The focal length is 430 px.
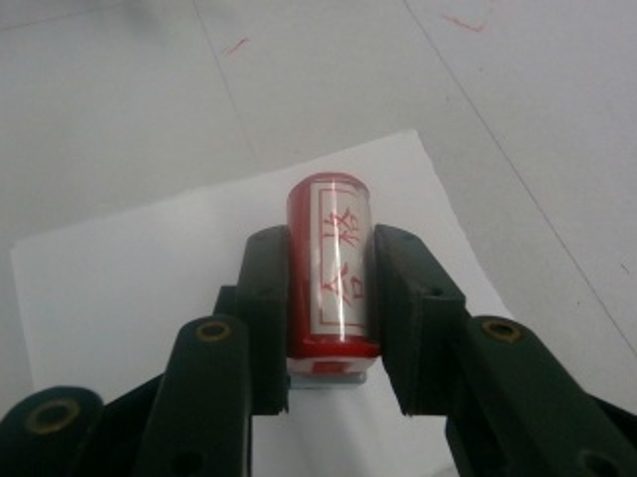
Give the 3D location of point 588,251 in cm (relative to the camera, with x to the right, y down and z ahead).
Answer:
(9.4, 0.5, 15.6)

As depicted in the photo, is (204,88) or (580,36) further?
(580,36)

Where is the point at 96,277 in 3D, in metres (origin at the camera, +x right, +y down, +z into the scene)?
(-0.072, 0.013, 0.136)

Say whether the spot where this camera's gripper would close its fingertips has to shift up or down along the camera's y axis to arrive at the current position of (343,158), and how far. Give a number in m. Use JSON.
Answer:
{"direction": "up", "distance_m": 0.037}

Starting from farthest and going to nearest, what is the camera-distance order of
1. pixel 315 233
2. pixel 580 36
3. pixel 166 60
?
pixel 580 36 → pixel 166 60 → pixel 315 233

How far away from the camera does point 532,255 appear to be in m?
0.15

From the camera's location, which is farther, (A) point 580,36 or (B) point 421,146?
(A) point 580,36

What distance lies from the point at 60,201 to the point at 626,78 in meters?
0.23

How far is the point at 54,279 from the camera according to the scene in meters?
0.13

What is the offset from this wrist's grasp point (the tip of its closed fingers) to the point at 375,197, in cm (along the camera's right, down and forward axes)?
(1.8, -2.1, 4.4)

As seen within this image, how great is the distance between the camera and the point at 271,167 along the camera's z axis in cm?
16.0

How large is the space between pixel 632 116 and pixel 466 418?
17.3 centimetres

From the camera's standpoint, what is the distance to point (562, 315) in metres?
0.15

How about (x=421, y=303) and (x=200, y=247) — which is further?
(x=200, y=247)

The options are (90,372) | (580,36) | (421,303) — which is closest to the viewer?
(421,303)

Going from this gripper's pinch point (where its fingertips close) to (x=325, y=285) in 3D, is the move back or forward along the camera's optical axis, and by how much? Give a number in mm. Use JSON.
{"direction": "back", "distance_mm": 23}

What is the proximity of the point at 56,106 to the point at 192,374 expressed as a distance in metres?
0.15

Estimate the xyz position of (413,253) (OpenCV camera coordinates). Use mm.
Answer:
(19, 3, 89)

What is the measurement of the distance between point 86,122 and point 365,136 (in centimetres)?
10.7

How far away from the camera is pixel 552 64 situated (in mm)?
192

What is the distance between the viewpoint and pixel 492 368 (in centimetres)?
6.2

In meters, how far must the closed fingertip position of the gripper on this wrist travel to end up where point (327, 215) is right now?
0.02

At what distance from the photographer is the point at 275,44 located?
185 mm

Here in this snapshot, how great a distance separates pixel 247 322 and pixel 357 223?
3.6 centimetres

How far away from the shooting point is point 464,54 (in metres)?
0.19

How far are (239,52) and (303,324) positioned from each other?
0.14 meters

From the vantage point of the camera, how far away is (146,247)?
5.56 inches
